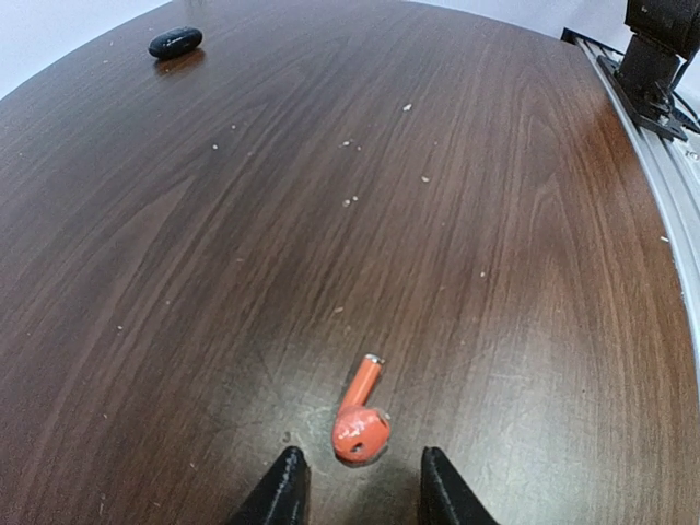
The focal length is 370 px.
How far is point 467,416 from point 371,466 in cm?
3.5

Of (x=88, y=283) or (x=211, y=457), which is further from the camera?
(x=88, y=283)

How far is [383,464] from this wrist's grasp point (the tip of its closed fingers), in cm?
1.1

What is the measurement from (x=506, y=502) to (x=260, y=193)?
162 millimetres

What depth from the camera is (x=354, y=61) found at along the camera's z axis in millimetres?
271

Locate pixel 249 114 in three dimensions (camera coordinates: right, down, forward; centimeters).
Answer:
(-7.0, -10.2, 21.4)

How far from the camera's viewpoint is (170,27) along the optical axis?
363mm

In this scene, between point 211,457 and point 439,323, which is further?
point 439,323

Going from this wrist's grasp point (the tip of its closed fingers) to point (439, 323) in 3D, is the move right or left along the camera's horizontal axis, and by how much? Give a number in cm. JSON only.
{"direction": "right", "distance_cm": 2.8}

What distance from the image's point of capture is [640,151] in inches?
8.97

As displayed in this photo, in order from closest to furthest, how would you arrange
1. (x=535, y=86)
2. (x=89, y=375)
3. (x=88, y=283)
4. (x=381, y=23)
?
1. (x=89, y=375)
2. (x=88, y=283)
3. (x=535, y=86)
4. (x=381, y=23)

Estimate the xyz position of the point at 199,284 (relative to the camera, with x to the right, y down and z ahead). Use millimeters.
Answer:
(-63, 4, 136)

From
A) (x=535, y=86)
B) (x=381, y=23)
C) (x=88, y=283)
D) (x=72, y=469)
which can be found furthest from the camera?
(x=381, y=23)

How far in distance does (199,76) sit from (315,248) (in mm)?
218

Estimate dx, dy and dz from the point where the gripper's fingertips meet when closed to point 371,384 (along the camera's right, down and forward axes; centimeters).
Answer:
(0.3, -1.8, 2.0)

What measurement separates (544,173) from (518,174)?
0.76 inches

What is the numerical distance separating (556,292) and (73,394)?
198 millimetres

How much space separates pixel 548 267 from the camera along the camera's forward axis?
0.15 meters

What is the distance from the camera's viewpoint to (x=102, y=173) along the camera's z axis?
178mm

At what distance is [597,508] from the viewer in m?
0.09

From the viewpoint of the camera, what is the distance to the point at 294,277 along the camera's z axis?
141 mm

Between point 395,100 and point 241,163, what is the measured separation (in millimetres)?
116

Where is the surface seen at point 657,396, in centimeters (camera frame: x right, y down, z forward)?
(12.4, 5.1, 11.2)

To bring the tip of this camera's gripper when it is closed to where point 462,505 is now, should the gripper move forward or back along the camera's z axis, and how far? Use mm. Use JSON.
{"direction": "back", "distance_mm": 30}

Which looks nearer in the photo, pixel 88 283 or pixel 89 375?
pixel 89 375

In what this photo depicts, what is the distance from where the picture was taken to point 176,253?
0.14 metres

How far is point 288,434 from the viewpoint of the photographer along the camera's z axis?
0.345 feet
